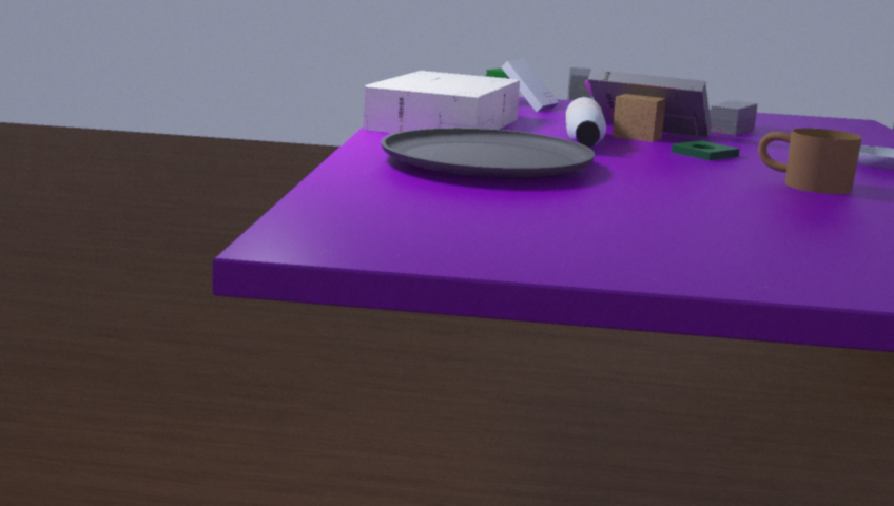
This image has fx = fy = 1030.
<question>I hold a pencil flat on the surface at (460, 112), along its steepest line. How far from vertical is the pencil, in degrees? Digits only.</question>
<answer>0</answer>
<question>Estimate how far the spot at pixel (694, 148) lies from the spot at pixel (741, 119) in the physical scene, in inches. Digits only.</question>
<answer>9</answer>
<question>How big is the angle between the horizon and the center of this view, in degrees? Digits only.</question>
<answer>16</answer>
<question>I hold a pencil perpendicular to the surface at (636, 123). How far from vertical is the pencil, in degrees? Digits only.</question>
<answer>90</answer>
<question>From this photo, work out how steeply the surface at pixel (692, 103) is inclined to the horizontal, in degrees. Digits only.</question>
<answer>45</answer>
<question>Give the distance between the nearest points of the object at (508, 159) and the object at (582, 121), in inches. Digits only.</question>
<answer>1</answer>
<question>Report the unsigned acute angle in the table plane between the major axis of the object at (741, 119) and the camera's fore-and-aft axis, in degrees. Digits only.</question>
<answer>33</answer>
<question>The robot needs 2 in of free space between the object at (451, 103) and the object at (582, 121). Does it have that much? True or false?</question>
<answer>True.</answer>
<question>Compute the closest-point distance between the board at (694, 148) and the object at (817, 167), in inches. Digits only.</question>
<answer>3</answer>
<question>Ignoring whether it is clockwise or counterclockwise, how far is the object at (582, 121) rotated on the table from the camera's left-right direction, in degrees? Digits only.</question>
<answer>84</answer>
